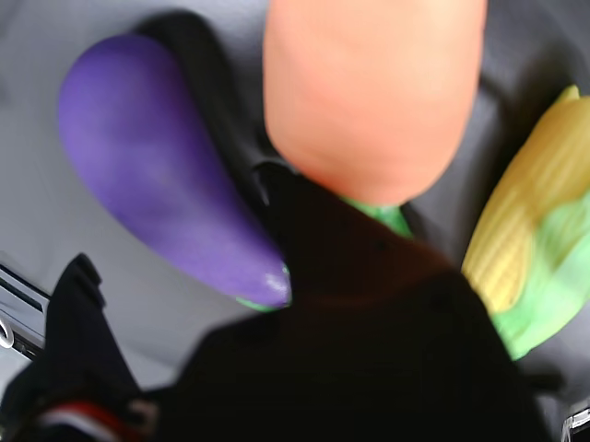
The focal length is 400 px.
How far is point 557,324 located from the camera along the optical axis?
103 mm

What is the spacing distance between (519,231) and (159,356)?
280mm

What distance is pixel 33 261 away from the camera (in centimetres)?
22.5

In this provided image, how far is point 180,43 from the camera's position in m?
0.109

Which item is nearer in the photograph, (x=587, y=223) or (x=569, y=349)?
(x=587, y=223)

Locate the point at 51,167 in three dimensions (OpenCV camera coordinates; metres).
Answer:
(-0.109, -0.026, 0.157)

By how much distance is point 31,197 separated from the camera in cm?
17.5

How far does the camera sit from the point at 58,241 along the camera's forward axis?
20.0 centimetres

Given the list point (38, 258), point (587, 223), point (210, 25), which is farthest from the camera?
point (38, 258)

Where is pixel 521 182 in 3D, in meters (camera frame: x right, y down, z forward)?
(0.065, -0.011, 0.093)

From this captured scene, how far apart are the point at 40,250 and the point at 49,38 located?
5.92 inches

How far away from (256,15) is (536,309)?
0.120 m

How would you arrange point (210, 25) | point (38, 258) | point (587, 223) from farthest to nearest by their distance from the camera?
point (38, 258), point (210, 25), point (587, 223)

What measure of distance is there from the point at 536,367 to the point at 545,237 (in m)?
0.196

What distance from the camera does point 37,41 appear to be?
0.360 feet

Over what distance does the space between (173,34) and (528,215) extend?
0.116 m

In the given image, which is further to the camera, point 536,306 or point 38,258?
point 38,258

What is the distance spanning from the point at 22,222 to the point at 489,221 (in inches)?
9.26

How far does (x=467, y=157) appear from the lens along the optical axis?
0.385 feet

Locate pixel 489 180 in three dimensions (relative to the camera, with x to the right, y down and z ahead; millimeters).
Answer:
(71, -15, 123)

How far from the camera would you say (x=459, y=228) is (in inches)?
5.51

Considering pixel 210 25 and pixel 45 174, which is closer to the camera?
pixel 210 25

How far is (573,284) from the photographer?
8.8 cm
